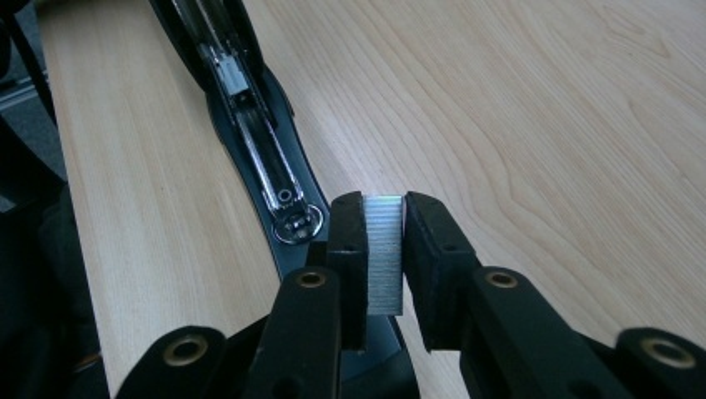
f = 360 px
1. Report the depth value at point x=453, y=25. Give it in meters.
Around 0.279 meters.
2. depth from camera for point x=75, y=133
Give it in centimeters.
Around 26.2 centimeters.
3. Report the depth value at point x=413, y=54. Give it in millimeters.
Around 271 millimeters.
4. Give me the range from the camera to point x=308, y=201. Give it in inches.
Around 8.2 inches.
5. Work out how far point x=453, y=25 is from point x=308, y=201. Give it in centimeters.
Around 18.5 centimeters.
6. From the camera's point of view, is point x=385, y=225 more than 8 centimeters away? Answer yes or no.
Yes.
